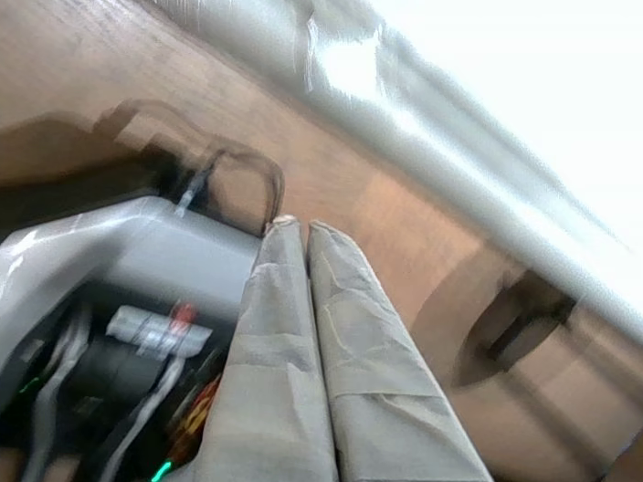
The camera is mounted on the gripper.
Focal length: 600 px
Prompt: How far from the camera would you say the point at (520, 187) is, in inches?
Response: Approx. 13.4 inches.

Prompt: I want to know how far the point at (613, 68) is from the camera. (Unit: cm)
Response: Approx. 31.9 centimetres.

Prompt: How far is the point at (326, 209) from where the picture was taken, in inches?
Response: Approx. 41.6 inches.

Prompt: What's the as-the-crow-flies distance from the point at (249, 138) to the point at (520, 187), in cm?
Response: Approx. 63.0 centimetres.

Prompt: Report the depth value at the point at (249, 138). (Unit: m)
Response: Approx. 0.917 metres.

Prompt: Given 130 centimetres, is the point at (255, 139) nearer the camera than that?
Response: Yes.

